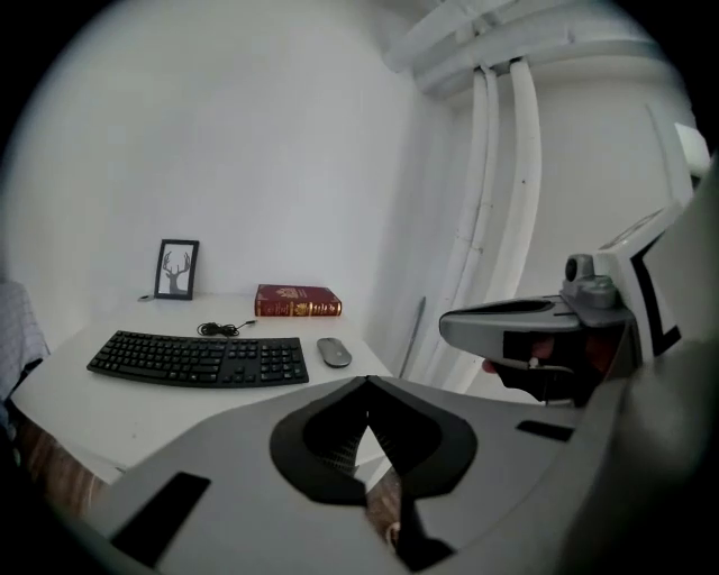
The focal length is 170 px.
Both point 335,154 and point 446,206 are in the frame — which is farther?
point 446,206

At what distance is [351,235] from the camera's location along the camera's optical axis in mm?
679

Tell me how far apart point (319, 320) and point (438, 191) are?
869 millimetres

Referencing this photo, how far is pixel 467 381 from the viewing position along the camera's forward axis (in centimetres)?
52.2

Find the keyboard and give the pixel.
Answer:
(202,357)

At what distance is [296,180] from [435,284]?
803mm

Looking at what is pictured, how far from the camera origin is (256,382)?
0.225m

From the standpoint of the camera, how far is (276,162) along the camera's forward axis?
478mm

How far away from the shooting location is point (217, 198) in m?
0.433

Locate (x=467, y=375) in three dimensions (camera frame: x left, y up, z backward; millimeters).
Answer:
(-379, -311, -513)

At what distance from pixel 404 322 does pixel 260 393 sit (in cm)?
85.0

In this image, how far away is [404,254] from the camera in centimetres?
81.9

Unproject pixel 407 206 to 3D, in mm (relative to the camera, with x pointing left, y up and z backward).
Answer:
(-214, 396, -742)

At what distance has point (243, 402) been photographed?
19.1cm

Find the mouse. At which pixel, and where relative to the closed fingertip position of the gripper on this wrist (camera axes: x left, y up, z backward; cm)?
[333,352], offset (7.1, -8.4, -24.5)

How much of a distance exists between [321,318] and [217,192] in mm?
568

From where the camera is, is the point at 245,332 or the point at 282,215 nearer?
the point at 245,332

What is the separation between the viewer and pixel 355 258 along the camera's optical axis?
71.9 cm

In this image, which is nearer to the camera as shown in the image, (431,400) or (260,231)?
(431,400)
